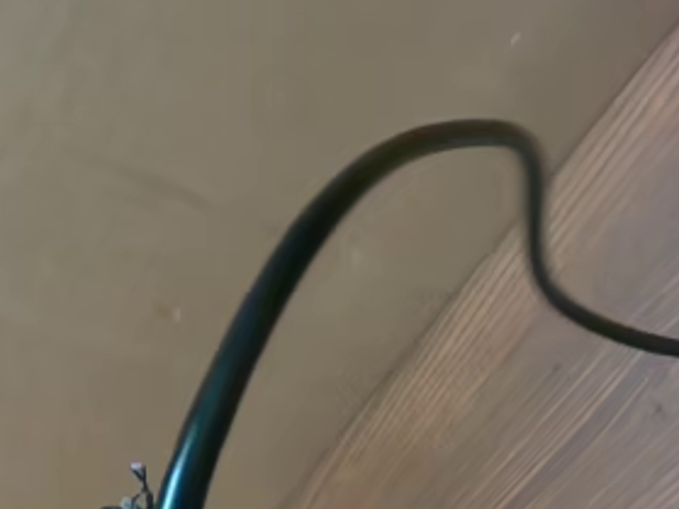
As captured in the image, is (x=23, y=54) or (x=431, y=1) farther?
(x=431, y=1)

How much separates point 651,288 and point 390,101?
213 mm

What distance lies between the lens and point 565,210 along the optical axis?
645 mm

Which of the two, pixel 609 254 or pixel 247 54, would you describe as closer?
pixel 247 54

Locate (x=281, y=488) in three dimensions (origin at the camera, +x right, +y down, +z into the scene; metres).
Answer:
(-0.060, 0.231, 0.782)

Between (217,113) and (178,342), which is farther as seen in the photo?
(178,342)

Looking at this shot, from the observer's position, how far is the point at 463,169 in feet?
2.067

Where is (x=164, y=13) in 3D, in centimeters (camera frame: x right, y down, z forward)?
(-10.6, -14.6, 46.6)

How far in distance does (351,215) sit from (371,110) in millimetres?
86

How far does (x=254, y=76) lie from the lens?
51.5 cm

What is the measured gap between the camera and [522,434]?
0.618 m

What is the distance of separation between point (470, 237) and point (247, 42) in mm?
266

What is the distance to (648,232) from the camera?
0.591 m

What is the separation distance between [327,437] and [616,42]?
410 mm

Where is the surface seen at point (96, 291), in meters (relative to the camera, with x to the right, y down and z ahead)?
(-0.180, 0.027, 0.564)

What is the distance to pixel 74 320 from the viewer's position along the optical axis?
0.572 metres

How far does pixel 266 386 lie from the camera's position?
2.261ft

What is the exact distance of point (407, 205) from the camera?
63.0 cm

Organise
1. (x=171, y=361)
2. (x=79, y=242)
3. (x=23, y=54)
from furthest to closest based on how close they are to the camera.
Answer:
(x=171, y=361)
(x=79, y=242)
(x=23, y=54)

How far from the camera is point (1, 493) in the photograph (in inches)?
25.48

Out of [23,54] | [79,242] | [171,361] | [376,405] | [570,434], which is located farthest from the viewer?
[376,405]

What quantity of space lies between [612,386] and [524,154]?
0.595 ft

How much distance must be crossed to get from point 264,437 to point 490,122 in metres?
0.340
